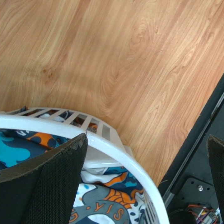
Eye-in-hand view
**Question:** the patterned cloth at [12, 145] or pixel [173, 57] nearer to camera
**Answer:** patterned cloth at [12, 145]

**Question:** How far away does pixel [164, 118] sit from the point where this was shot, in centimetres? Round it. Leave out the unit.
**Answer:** 37

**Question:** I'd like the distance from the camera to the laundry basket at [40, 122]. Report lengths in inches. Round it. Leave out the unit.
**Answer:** 8

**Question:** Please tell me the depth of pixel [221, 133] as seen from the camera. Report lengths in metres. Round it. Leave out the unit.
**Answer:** 0.37

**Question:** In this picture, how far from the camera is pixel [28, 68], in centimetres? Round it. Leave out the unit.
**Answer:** 36

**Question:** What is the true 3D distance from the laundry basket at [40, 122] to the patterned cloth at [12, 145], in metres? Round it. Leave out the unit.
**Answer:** 0.06

